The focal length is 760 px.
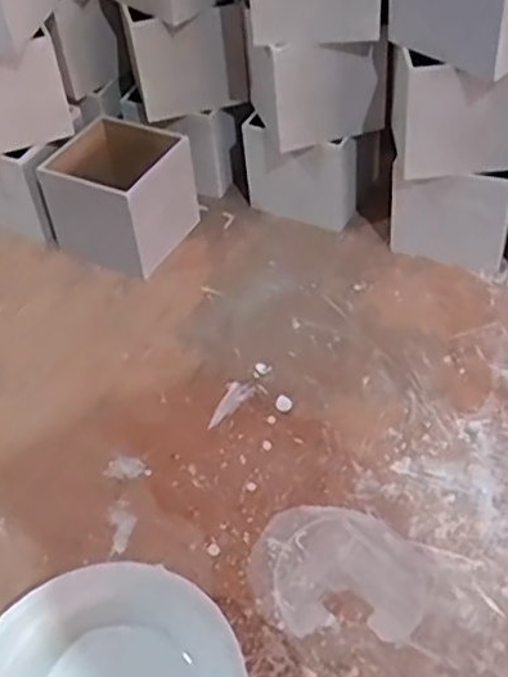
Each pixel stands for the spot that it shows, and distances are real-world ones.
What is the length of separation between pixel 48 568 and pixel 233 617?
14.6 centimetres

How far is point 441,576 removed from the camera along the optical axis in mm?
553

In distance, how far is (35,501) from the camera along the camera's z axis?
2.036ft

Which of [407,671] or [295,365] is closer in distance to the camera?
[407,671]

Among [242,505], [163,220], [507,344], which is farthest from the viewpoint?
[163,220]

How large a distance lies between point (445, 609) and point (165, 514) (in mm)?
219

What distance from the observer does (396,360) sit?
0.693 m

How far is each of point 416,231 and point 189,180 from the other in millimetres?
249

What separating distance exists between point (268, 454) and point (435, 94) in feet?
1.093

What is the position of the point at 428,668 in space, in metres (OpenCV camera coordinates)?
(0.115, 0.218, 0.510)

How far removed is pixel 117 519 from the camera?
601 mm

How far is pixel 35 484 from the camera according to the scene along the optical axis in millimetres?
632

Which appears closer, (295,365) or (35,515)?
(35,515)

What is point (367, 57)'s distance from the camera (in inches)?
27.79

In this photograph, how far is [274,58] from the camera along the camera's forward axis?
0.686m

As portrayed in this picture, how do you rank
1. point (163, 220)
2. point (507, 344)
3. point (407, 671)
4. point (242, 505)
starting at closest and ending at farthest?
point (407, 671), point (242, 505), point (507, 344), point (163, 220)

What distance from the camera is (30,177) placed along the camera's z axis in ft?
2.565

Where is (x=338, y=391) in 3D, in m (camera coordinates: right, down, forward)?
(0.075, 0.046, 0.677)

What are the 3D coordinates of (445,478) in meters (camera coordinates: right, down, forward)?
(0.151, 0.110, 0.606)

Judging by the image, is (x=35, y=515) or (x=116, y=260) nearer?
(x=35, y=515)

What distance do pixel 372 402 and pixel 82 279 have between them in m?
0.330

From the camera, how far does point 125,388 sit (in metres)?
0.691

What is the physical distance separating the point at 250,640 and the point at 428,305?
36.2cm
